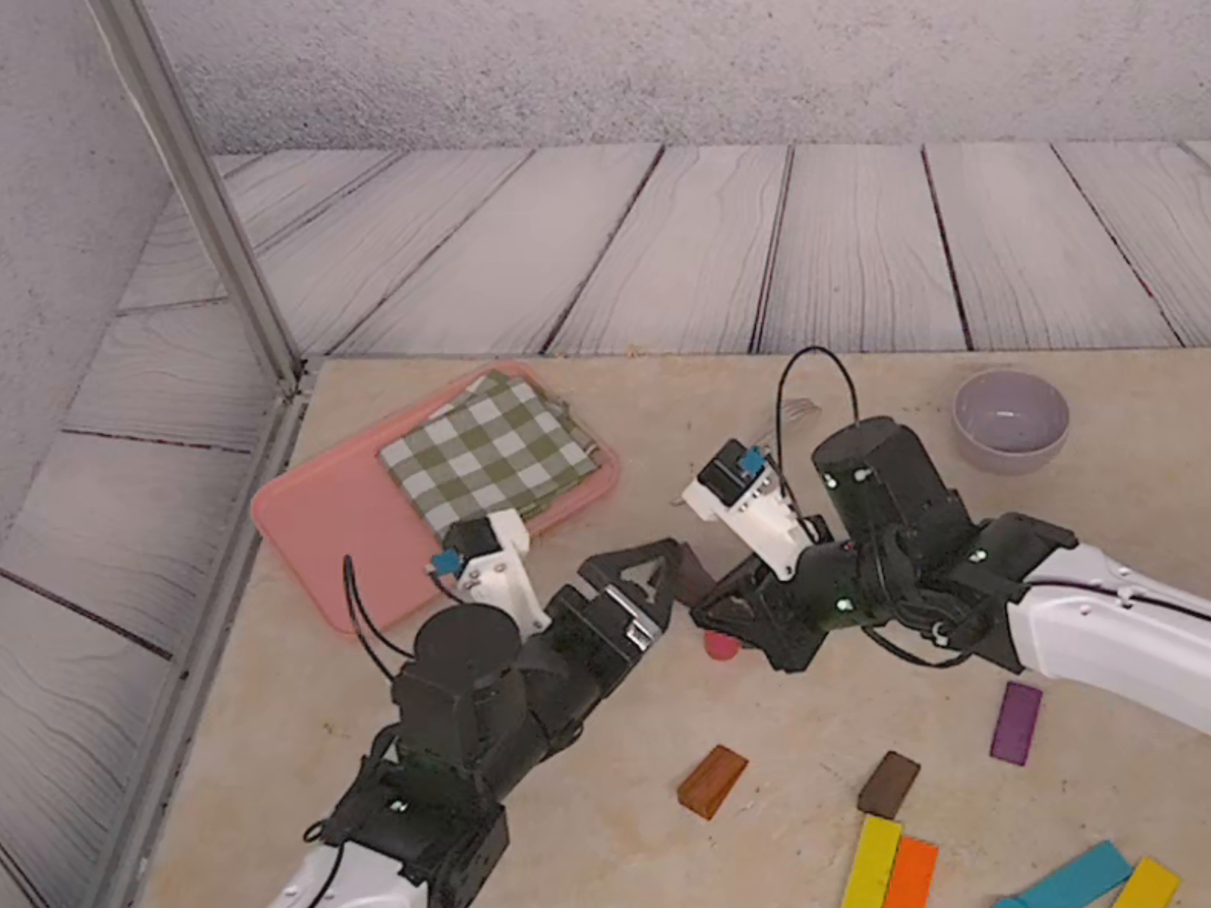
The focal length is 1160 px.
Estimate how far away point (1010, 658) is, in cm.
63.7
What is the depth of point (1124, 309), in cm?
123.1
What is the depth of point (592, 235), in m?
1.16
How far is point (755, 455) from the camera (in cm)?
74.2
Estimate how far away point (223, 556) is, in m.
1.14
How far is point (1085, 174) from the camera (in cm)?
111.0
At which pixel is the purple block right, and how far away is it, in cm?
(1021, 709), 95.9 cm
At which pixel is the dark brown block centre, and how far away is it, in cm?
(892, 776), 92.9 cm
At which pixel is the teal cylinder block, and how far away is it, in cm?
(1104, 867), 88.6 cm
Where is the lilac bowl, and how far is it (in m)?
(1011, 423), 1.137 m
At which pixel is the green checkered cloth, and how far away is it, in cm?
(500, 441), 115.6 cm
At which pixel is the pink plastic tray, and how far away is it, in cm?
(345, 521), 113.5 cm
